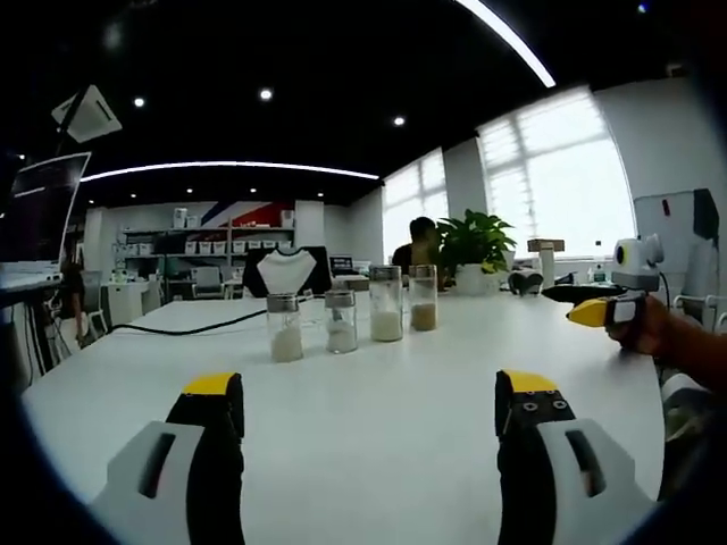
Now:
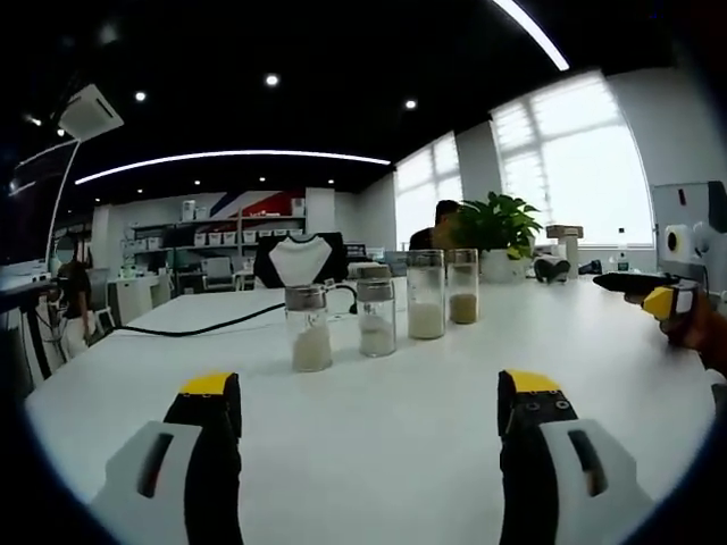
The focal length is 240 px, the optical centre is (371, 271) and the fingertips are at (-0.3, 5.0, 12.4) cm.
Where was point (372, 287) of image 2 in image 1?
[337, 296]
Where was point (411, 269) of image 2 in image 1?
[373, 283]
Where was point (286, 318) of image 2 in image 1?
[267, 320]
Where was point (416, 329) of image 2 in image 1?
[377, 333]
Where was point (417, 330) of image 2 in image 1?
[378, 334]
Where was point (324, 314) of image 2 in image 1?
[298, 317]
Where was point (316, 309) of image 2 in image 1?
[290, 312]
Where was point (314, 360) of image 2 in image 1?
[287, 354]
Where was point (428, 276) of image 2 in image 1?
[388, 288]
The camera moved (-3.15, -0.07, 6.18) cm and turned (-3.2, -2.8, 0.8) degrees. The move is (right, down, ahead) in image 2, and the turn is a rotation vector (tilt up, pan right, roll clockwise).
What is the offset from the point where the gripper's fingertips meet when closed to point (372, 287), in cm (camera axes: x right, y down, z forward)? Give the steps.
Same point in image 1: (337, 296)
Lens distortion: small
Without the rotation = (337, 296) rotated by (3.2, 2.8, -0.8) degrees = (349, 283)
Disparity in x = 349 − 372 = -23 px
Pixels from centre = 349 − 371 = -22 px
Depth = (focal length × move right − pixels from centre × move ahead) / disparity = (240 × (-3.15) − (-22) × 6.18) / (-23) = (-756 − (-135.96)) / (-23) = -620.04 / (-23) = 27.0 cm
Right of the camera = (x − centre x) × depth / focal length = (372 − 371) × 27.0 / 240 = 0.1 cm
Down from the camera = (y − centre y) × depth / focal length = (287 − 271) × 27.0 / 240 = 1.8 cm
Offset = (right, down, depth) − fingertips = (0.1, 1.8, 27.0) − (-0.3, 5.0, 12.4) = (0.4, -3.2, 14.6) cm
Is that point where the fingertips would close? no
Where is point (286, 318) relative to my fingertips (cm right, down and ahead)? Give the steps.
Same point in image 1: (267, 320)
Lens distortion: too large to triangulate
Depth ≈ 22.9 cm
Right of the camera ≈ -8.6 cm
Down from the camera ≈ 4.8 cm
Offset = (right, down, depth) − fingertips = (-8.6, 4.8, 22.9) − (-0.3, 5.0, 12.4) = (-8.3, -0.2, 10.5) cm
Is that point where the fingertips would close? no
